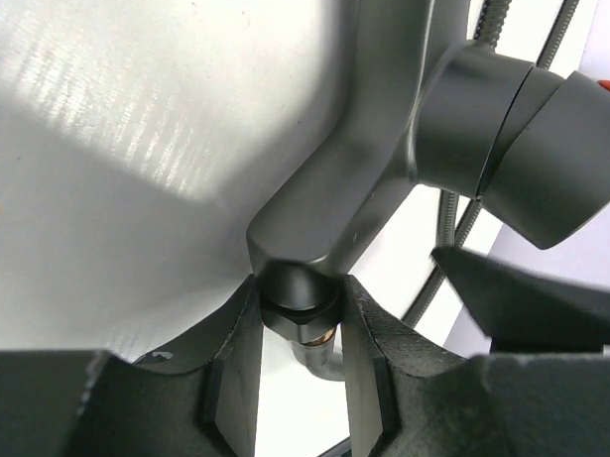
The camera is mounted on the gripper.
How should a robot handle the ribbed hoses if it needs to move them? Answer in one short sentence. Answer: Move them gently, without kinking them or pulling hard on their ends.
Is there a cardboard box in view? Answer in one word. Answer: No
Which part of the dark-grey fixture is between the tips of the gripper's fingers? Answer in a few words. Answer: Its narrow lower end
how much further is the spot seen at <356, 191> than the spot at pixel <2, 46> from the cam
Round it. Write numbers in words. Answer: Five centimetres.
